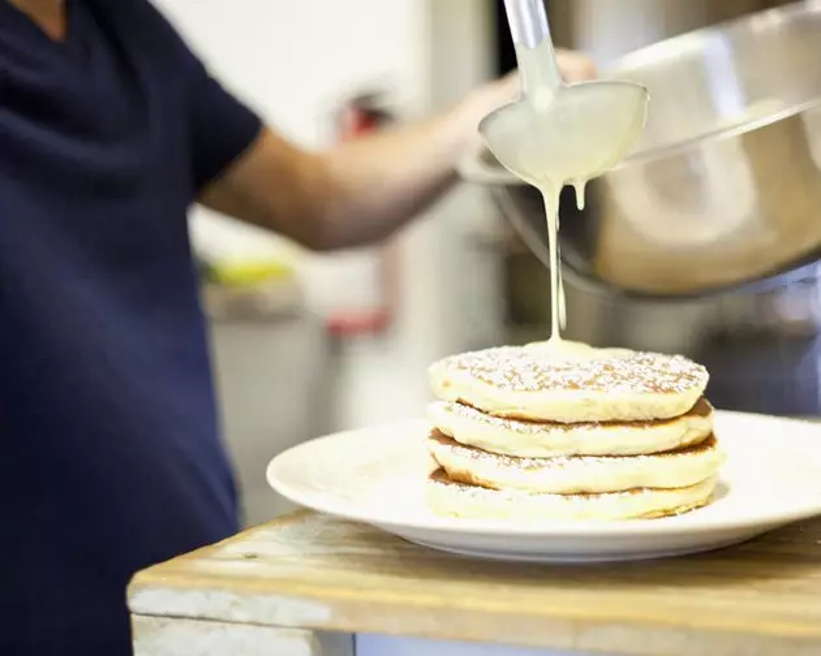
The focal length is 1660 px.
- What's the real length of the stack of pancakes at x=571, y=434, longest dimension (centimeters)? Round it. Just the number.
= 13
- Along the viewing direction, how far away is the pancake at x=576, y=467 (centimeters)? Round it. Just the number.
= 73
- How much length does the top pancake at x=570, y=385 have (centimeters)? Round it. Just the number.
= 12
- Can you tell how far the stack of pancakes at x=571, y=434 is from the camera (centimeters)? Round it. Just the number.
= 74
